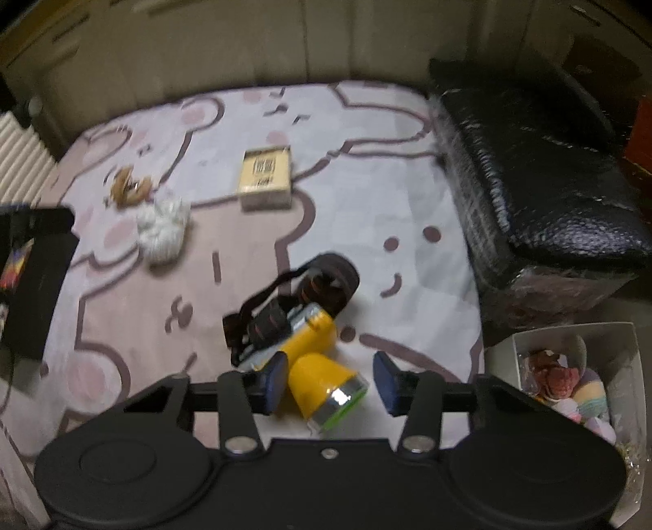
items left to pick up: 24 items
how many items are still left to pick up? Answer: 24 items
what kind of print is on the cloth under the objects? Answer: cartoon animals with brown outlines
Which one's nearer, the yellow headlamp at (315, 363) or the bear-print mat at (367, 196)? Answer: The yellow headlamp
Range to the surface at (106, 340), in metres? Answer: About 0.237 m
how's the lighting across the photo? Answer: it's fairly dim, with the middle of the cloth brighter than the dark edges.
Distance of the surface at (267, 342) from the lens, in metres? Answer: About 0.194 m
what is distance of the surface at (98, 194) to the camera
Use metres. Answer: About 0.332 m
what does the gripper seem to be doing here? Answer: reaching for the yellow headlamp
